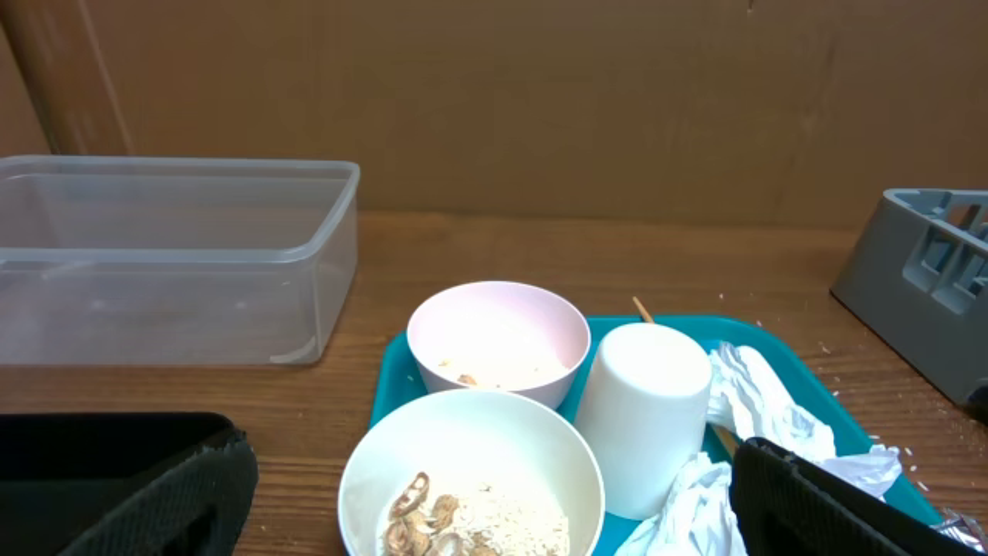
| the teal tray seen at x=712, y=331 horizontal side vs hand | Right |
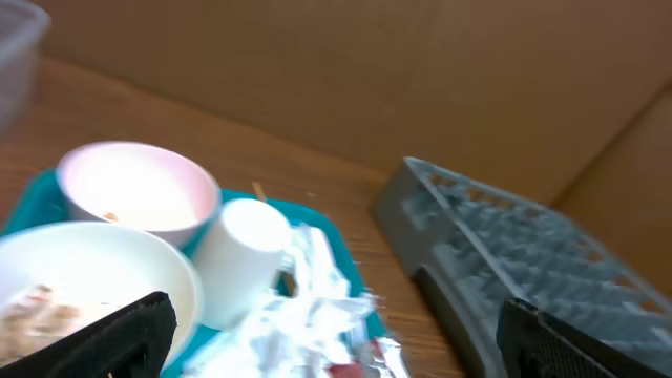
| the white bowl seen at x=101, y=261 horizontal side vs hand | Left |
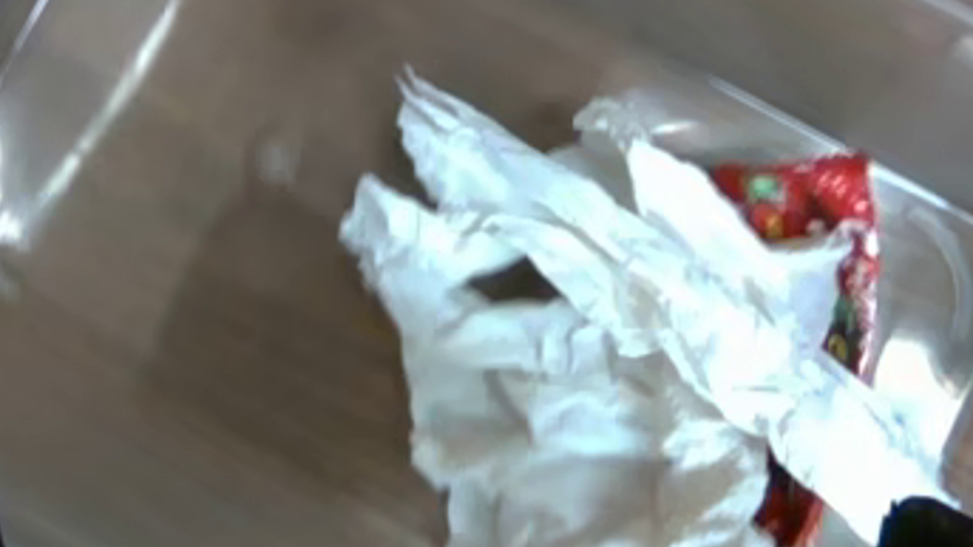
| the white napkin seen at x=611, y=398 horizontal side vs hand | Right |
